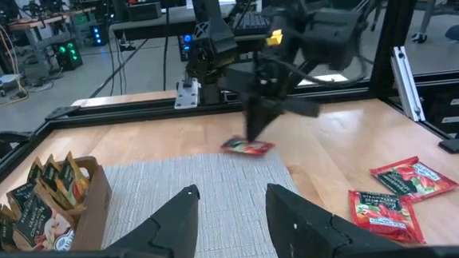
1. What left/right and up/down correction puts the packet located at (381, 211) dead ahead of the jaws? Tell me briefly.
0.190 m right and 0.114 m down in the gripper's frame.
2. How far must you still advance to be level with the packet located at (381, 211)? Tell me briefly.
0.153 m in the pointing direction.
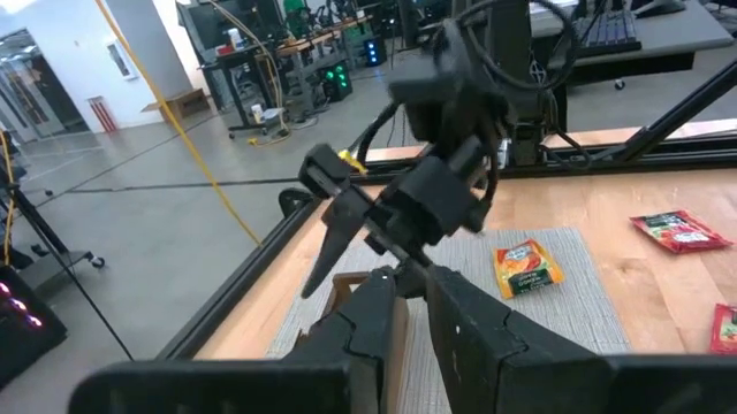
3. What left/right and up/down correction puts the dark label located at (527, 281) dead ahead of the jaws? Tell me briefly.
0.159 m right and 0.154 m down in the gripper's frame.
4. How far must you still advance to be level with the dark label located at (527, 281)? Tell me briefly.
0.258 m in the pointing direction.
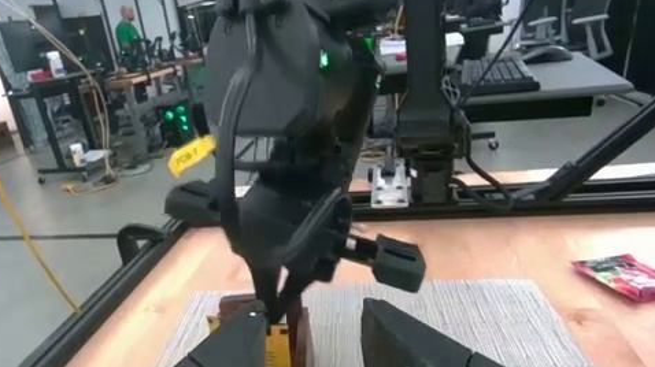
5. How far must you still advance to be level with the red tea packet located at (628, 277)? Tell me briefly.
0.280 m in the pointing direction.
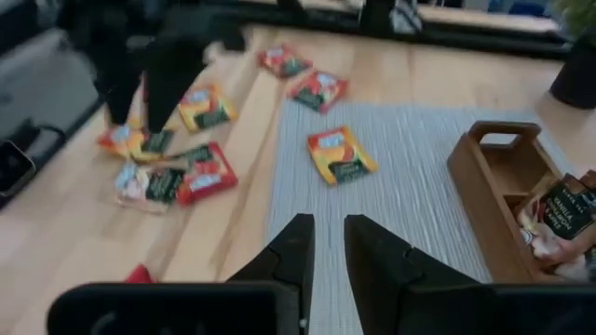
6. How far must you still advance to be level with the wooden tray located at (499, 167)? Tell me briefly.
0.223 m in the pointing direction.
